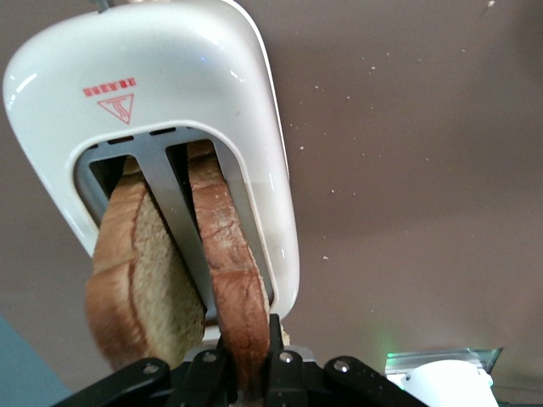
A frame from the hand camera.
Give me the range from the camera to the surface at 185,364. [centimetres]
I'd estimate 11.9 cm.
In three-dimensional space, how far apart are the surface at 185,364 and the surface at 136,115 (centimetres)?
About 11.2 cm, straight-line.
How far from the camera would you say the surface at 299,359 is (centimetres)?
I'd estimate 11.8 cm.
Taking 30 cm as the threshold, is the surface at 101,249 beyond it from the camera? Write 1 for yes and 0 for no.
0
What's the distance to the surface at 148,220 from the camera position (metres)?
0.177 m.
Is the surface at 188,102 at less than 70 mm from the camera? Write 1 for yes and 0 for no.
0
